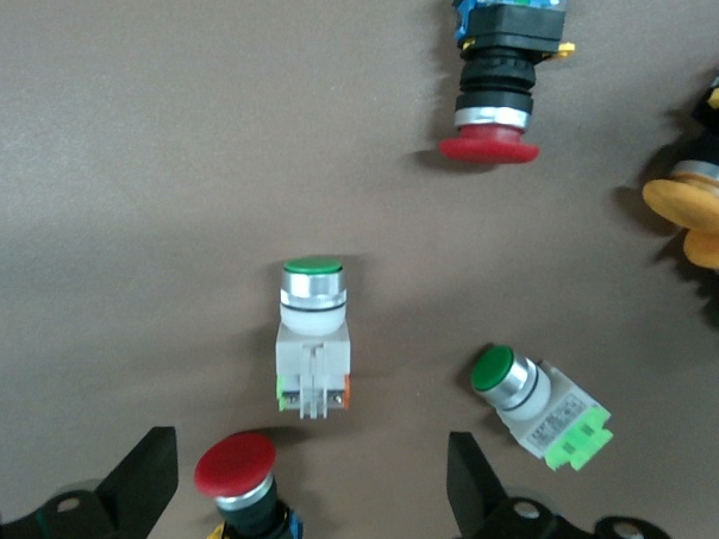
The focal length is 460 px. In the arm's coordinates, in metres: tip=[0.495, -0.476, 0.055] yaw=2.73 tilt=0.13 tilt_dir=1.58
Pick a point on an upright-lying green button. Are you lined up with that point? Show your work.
Upright-lying green button: at (312, 338)
Where the gripper would land: (313, 420)
Gap right in the picture ≈ 0.001 m
Gap up in the picture ≈ 0.035 m
Picture right, in the arm's axes = (cos(yaw), sin(yaw)) = (cos(2.73), sin(2.73)) = (-0.916, 0.400)
Picture up, in the arm's axes = (-sin(yaw), cos(yaw)) = (-0.400, -0.916)
Move = gap right × picture right + gap up × picture up = 0.001 × (-0.916, 0.400) + 0.035 × (-0.400, -0.916) = (-0.015, -0.032) m
Target = tip + move = (0.495, -0.476) + (-0.015, -0.032) = (0.480, -0.508) m
Length of the move = √((-0.015)² + (-0.032)²) = 0.035 m
Lined up (within 0.02 m)? 0.035 ≥ 0.02, so no
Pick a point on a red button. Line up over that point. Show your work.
Red button: at (242, 489)
Where the gripper would land: (313, 420)
Gap right in the picture ≈ -0.032 m
Gap up in the picture ≈ -0.035 m
Picture right, in the arm's axes = (cos(yaw), sin(yaw)) = (cos(2.73), sin(2.73)) = (-0.916, 0.400)
Picture up, in the arm's axes = (-sin(yaw), cos(yaw)) = (-0.400, -0.916)
Move = gap right × picture right + gap up × picture up = -0.032 × (-0.916, 0.400) + (-0.035) × (-0.400, -0.916) = (0.043, 0.019) m
Target = tip + move = (0.495, -0.476) + (0.043, 0.019) = (0.538, -0.457) m
Length of the move = √(0.043² + 0.019²) = 0.047 m
Lined up before the move (within 0.02 m)? 0.047 ≥ 0.02, so no
